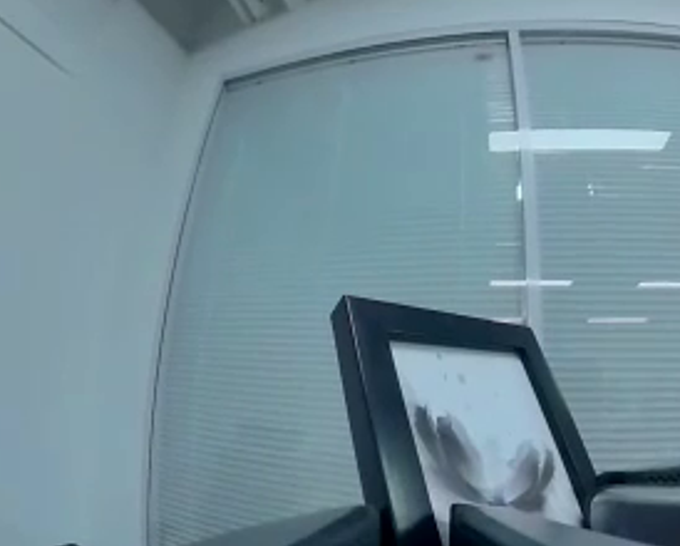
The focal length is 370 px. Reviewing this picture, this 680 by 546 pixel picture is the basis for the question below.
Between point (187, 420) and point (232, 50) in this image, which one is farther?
point (232, 50)

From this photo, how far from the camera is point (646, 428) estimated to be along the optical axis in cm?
63.5

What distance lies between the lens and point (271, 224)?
3.985 ft

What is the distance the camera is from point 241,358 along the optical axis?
1.11m

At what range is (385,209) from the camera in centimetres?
107.7

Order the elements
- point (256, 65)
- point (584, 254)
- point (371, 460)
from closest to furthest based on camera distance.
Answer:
point (371, 460), point (584, 254), point (256, 65)

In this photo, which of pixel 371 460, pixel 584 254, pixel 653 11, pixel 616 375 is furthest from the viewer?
pixel 653 11

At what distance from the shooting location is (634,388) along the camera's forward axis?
676 mm

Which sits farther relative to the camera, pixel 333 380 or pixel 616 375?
pixel 333 380

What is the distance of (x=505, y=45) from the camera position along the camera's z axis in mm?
1111

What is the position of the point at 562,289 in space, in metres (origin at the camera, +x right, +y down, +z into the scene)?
(0.542, 0.029, 0.817)

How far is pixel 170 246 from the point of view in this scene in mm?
1339

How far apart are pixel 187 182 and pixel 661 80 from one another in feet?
5.44

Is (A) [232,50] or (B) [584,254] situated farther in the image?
(A) [232,50]

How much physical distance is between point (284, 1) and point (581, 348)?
179.0 cm

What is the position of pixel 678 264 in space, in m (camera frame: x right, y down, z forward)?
(0.840, -0.050, 0.712)

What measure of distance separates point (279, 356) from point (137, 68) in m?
1.34

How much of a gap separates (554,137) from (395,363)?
1.09 m

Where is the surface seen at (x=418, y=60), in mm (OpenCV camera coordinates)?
(244, -743, 1218)

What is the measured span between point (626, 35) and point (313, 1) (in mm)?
1261

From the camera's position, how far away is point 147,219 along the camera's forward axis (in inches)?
56.42

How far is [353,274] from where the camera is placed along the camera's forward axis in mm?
1051

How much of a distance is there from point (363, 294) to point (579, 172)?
68.6cm
